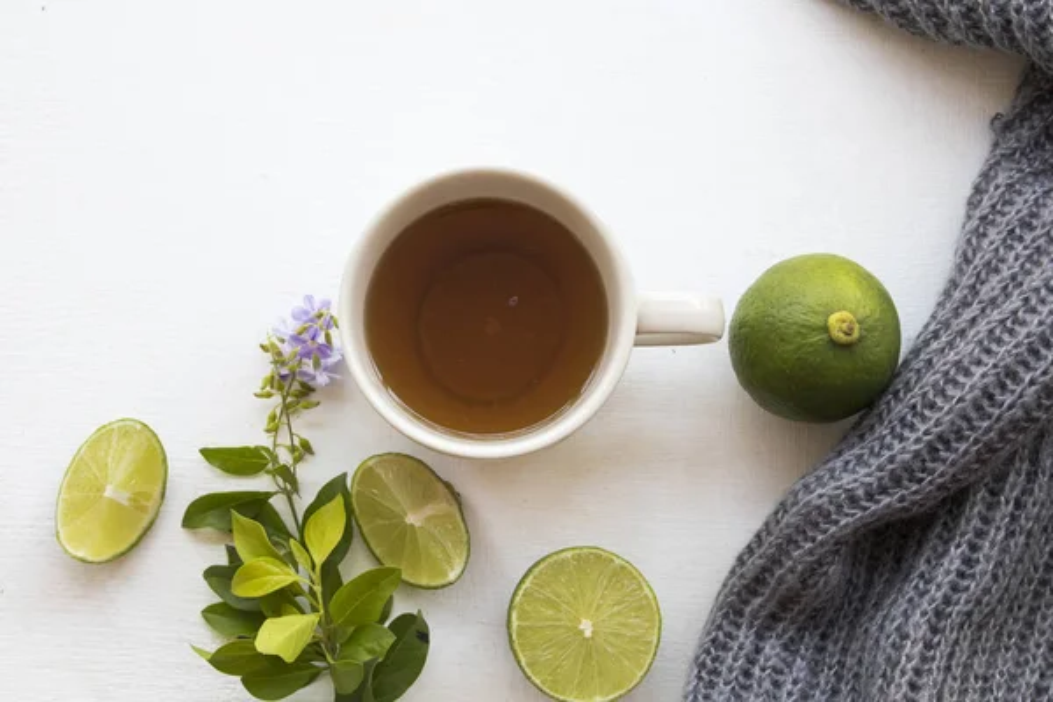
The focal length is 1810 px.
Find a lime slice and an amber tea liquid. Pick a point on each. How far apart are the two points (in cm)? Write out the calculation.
Lime slice: at (111, 492), depth ≈ 56.4 cm
Amber tea liquid: at (487, 316), depth ≈ 55.0 cm
Gap in the image plane ≈ 13.0 cm
Depth gap = 56.4 - 55.0 = 1.4 cm
Distance = √(gap in the image plane² + depth gap²) = √(13.0² + 1.4²) = 13.1 cm
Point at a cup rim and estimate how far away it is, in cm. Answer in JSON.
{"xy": [527, 437], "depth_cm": 53.1}
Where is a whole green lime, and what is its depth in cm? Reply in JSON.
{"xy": [815, 339], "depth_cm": 52.3}
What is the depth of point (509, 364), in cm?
54.8
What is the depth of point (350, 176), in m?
0.577
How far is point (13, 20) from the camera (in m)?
0.583
